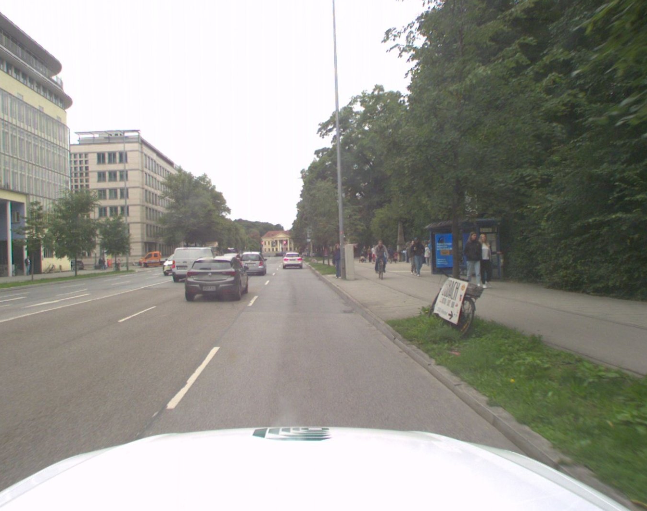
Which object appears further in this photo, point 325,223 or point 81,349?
point 325,223

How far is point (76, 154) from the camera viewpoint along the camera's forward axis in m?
75.8

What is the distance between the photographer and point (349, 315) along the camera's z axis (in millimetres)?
11249

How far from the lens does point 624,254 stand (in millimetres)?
11459

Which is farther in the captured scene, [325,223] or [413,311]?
[325,223]

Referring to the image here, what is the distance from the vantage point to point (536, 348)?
647 cm

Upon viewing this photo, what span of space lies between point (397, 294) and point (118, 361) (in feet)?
30.8

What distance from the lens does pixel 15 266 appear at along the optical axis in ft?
133

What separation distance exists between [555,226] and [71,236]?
32.4 metres

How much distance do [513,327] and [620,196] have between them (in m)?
6.59

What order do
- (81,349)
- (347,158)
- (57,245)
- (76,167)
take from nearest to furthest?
(81,349)
(57,245)
(347,158)
(76,167)

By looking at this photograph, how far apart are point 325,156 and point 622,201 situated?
5721 centimetres

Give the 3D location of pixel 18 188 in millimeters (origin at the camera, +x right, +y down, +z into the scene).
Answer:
(-28909, -6182, 41571)

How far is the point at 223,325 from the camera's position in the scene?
958 centimetres

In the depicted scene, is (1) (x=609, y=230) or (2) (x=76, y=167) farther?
(2) (x=76, y=167)

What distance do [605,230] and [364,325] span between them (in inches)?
249

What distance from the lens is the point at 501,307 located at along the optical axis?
10.2m

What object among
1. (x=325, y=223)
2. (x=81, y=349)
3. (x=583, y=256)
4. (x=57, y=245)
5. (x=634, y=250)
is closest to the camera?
(x=81, y=349)

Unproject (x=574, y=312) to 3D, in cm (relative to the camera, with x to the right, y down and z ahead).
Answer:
(459, 104, 911)

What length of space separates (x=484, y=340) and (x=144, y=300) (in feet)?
36.0

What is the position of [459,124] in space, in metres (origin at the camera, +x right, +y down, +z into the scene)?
(2.11, -2.06, 7.63)

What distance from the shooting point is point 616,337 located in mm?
6823

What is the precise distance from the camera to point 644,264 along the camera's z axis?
1108cm
